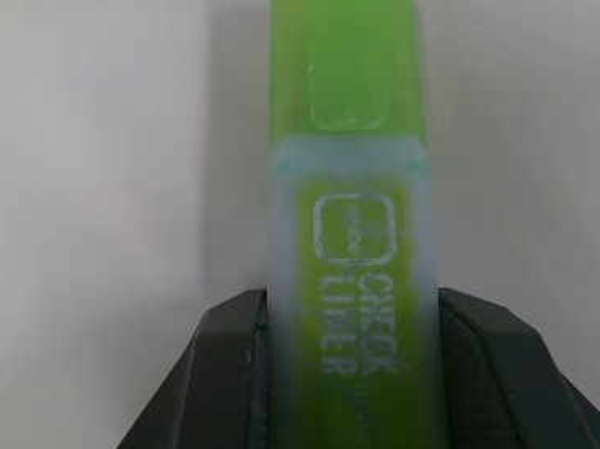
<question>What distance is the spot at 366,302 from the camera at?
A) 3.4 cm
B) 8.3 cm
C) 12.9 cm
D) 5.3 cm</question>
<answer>B</answer>
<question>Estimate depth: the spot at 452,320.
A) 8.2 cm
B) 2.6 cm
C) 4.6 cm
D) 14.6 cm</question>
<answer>A</answer>
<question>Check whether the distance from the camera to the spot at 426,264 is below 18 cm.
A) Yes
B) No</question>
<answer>A</answer>
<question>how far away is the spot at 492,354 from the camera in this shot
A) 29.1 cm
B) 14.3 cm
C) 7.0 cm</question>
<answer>C</answer>
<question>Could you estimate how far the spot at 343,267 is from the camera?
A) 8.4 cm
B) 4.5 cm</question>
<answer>A</answer>
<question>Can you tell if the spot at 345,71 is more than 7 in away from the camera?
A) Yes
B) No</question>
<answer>B</answer>
